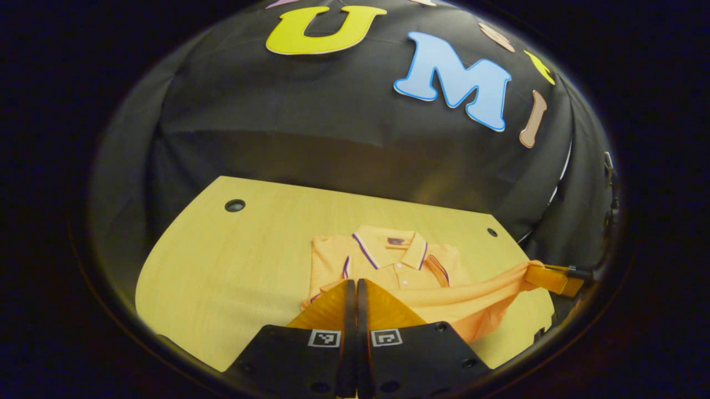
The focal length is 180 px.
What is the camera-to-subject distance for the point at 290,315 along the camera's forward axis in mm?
208

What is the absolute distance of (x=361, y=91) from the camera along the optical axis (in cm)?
39.1

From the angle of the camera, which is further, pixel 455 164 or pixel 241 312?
pixel 455 164

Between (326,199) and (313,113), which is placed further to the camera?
(326,199)

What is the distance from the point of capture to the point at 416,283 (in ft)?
1.003

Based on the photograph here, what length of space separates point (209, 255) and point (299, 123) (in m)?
0.436

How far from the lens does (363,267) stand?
33.4 centimetres

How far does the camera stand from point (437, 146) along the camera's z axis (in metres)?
0.484

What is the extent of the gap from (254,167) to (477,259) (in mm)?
759

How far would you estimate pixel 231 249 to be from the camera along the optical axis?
0.293 metres

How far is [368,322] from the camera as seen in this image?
7.7cm

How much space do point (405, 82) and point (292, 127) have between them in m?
0.353

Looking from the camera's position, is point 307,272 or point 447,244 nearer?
point 307,272

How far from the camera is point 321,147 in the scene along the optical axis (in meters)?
0.476

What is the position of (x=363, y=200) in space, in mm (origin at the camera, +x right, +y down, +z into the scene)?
(26, -9, 560)

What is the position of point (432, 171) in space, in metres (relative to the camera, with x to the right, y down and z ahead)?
(0.256, -0.120, 0.538)

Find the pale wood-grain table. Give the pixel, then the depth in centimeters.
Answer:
(222,276), 22.4 centimeters

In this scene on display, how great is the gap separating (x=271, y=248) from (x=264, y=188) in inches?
10.30

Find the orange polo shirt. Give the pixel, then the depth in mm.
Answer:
[388,266], 342 mm
